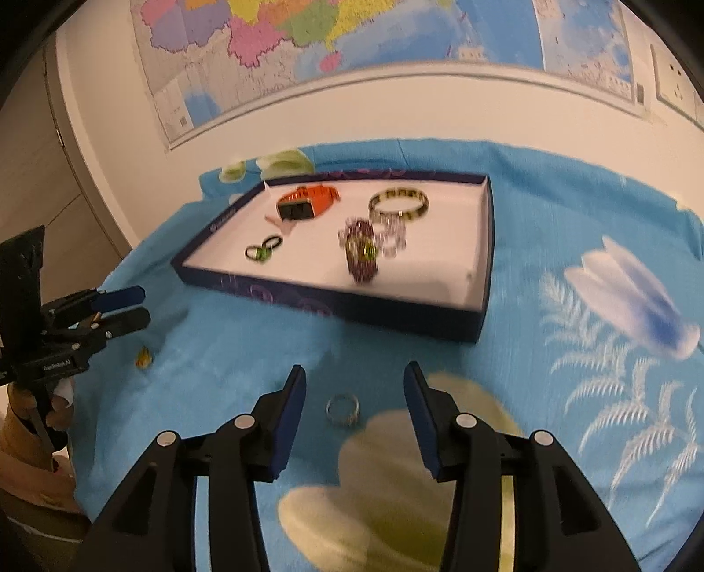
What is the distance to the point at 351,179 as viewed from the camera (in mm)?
294

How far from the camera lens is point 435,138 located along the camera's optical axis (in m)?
0.295

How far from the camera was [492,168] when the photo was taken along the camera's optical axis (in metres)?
0.269

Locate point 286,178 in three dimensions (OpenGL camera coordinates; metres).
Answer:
(-0.091, 0.169, -0.329)

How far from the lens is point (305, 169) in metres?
0.388

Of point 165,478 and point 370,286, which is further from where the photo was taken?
point 370,286

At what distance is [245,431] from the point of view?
0.231ft

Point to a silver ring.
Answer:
(343,410)

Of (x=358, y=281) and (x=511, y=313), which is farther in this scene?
(x=358, y=281)

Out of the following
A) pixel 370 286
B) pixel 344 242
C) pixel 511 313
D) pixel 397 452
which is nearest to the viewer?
pixel 397 452

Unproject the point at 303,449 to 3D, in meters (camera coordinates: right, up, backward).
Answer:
(-0.026, -0.076, -0.125)

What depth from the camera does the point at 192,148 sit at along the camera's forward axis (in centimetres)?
46.4

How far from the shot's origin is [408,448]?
11.5 centimetres

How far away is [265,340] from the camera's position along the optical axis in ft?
0.595

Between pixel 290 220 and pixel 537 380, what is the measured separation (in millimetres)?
273

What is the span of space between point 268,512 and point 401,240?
0.700 feet

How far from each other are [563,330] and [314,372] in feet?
0.531

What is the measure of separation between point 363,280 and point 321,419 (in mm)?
102
